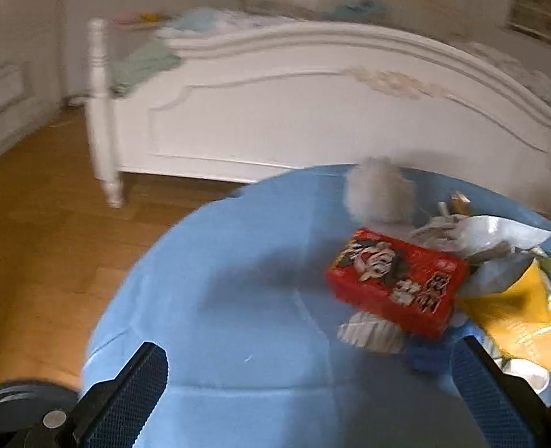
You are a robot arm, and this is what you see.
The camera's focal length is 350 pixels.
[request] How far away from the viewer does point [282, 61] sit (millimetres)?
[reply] 930 millimetres or so.
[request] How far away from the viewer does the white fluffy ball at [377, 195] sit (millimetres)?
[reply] 302 millimetres or so.
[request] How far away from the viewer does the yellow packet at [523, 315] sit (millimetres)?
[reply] 169 millimetres or so.
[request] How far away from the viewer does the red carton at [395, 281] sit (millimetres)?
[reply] 212 millimetres or so.
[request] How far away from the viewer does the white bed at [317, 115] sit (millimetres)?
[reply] 1021 millimetres or so.
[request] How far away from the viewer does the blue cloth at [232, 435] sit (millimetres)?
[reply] 162 millimetres or so.
